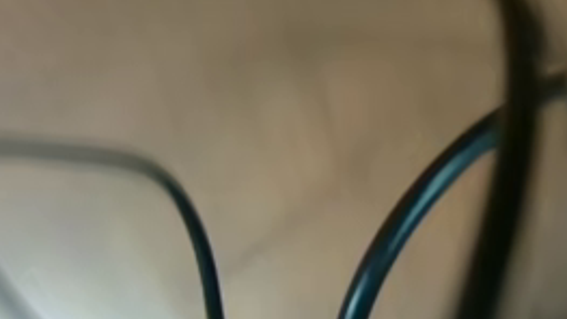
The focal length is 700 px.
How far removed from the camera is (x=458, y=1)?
0.245 meters

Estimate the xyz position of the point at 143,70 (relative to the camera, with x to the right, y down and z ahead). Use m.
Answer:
(-0.054, -0.035, 0.280)

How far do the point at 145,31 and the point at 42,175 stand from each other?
72 millimetres

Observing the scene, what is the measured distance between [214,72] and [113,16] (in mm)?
50

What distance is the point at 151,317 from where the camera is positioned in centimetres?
27.1

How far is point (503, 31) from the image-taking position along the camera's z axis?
239 mm

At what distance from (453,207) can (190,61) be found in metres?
0.114

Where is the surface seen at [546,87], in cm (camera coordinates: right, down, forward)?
(9.0, -2.5, 23.4)

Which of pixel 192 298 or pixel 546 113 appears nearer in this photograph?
pixel 546 113

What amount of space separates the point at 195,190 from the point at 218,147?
0.062 feet

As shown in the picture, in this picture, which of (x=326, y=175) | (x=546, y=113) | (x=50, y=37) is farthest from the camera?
(x=50, y=37)

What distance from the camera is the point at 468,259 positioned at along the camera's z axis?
0.783 ft

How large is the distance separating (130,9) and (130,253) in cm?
9.6

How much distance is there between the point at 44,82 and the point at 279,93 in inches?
3.96

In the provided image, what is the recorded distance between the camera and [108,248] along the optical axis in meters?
0.278

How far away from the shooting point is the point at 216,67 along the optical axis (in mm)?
270

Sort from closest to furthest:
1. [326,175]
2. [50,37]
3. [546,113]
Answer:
[546,113] < [326,175] < [50,37]

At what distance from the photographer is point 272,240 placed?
25.9 cm

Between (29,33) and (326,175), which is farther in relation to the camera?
(29,33)

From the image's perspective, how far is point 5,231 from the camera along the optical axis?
11.52 inches

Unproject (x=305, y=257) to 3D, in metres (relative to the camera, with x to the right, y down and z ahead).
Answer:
(0.008, 0.036, 0.255)

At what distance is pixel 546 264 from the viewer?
0.230 m
